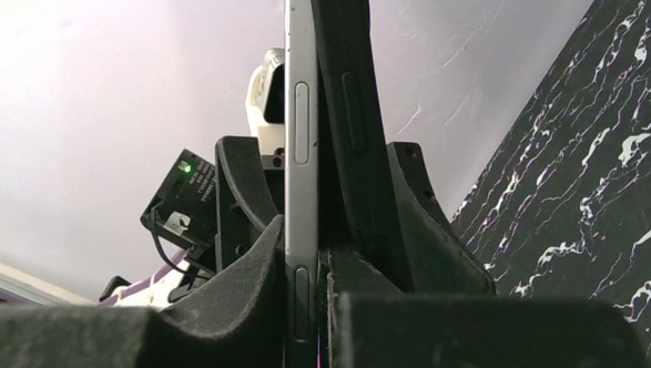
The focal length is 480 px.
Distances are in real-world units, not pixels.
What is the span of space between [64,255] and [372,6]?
0.64m

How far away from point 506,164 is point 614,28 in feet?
0.77

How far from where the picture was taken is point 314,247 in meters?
0.11

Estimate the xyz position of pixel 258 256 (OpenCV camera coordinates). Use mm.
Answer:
(-15, 16, 106)

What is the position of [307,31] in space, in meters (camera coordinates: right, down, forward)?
(-0.004, -0.033, 0.103)

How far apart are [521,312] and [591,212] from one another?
0.56 m

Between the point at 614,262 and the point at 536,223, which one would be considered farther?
the point at 536,223

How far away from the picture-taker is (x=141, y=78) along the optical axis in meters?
0.73

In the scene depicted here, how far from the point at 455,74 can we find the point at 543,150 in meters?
0.19

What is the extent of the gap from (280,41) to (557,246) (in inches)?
18.87

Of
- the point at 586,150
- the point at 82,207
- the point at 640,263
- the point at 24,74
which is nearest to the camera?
the point at 640,263

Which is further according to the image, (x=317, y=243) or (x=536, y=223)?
(x=536, y=223)

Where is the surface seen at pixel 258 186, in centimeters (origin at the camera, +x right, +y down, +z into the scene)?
(-3.4, 0.1, 24.6)

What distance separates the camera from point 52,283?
800 millimetres

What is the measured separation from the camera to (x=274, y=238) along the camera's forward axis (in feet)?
0.39

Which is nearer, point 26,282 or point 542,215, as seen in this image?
point 542,215

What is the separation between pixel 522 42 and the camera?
765mm

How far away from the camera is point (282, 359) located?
0.11 metres

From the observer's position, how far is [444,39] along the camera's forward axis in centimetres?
75.3

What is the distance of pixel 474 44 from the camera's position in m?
0.76

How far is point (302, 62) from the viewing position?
0.343ft

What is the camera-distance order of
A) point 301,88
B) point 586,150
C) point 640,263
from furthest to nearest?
point 586,150
point 640,263
point 301,88

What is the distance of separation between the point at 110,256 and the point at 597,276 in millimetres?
702
